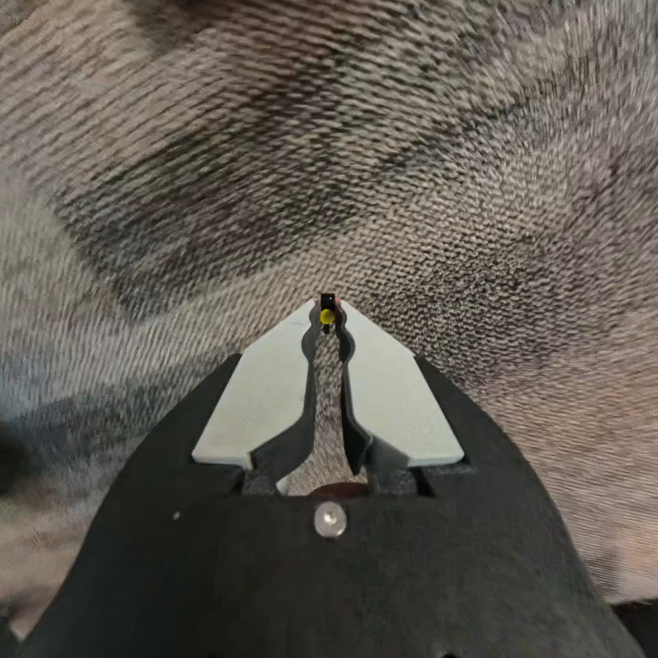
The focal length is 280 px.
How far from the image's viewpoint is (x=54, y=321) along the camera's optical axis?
31.9cm

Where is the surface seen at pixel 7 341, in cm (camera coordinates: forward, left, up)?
(33.1, 38.5, -1.5)

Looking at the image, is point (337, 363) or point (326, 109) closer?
point (326, 109)

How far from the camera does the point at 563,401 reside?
0.340m

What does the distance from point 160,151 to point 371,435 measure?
306 millimetres

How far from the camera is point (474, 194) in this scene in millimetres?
255

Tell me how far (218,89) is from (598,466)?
2.039 feet

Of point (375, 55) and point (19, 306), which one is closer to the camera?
point (375, 55)

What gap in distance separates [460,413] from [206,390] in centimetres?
7.2

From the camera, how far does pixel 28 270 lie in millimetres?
296

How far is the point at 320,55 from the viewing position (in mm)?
219

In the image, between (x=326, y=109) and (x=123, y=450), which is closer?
(x=326, y=109)

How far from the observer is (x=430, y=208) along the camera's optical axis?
26.1cm

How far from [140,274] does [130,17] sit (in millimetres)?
206

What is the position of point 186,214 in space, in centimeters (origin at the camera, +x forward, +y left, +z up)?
(27.0, 13.9, 11.2)

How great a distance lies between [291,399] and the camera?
0.078 meters

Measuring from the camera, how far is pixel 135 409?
36.7 centimetres

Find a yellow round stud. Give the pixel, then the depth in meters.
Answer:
[326,315], 0.141 meters
